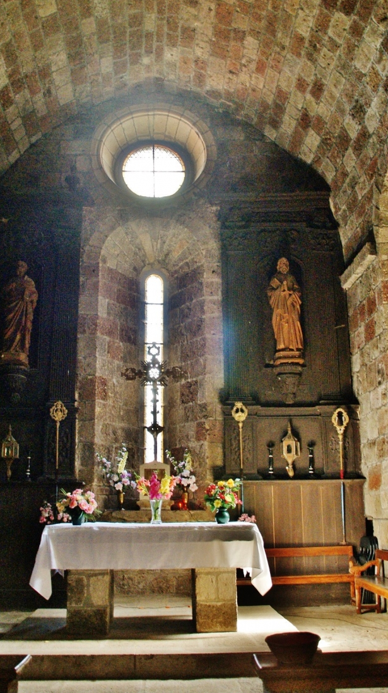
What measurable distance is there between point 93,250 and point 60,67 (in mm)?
2506

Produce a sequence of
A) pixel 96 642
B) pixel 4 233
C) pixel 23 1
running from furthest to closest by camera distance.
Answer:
pixel 4 233 → pixel 23 1 → pixel 96 642

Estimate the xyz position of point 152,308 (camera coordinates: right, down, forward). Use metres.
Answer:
(-0.63, -0.58, 10.54)

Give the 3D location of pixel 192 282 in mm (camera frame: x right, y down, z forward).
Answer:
(-18, -932, 9969)

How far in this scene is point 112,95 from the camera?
33.8 feet

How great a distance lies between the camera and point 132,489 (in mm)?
9438

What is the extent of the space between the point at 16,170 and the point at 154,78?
249cm

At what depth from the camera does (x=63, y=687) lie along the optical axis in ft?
15.5

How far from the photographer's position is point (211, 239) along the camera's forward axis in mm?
9821

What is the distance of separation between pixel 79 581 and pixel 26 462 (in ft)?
9.88

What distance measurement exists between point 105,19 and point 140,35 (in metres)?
0.64

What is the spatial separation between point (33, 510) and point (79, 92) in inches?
231

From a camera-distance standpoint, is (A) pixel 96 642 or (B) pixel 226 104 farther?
(B) pixel 226 104

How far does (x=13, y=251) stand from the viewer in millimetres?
9685

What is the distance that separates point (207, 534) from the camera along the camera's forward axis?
20.5 feet

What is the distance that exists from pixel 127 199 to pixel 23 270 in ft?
6.01

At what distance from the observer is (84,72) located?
9580 millimetres

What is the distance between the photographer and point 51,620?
6770 millimetres

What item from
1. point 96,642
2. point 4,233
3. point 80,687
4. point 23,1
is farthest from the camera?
point 4,233

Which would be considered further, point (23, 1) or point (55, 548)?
point (23, 1)

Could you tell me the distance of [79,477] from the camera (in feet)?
29.3

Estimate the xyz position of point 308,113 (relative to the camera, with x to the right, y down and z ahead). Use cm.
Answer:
(153, -314, 921)

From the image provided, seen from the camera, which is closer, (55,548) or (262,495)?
(55,548)
